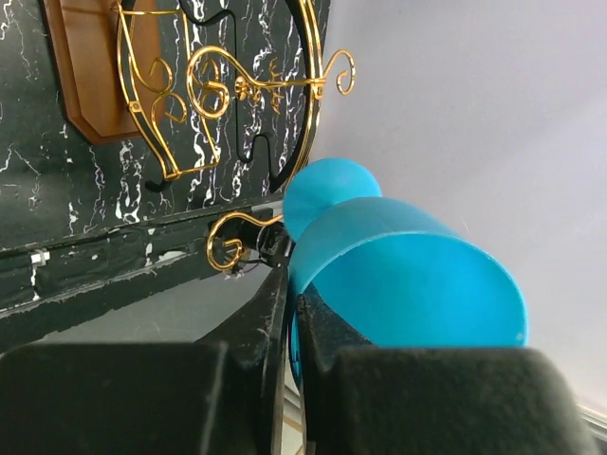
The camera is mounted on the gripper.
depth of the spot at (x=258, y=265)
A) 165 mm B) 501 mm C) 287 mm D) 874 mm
D) 874 mm
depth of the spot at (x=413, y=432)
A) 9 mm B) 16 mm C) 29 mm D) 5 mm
C) 29 mm
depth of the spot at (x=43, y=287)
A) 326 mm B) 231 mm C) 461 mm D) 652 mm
C) 461 mm
